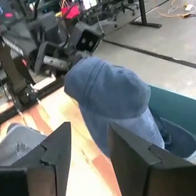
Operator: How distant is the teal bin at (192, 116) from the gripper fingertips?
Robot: 44.8 centimetres
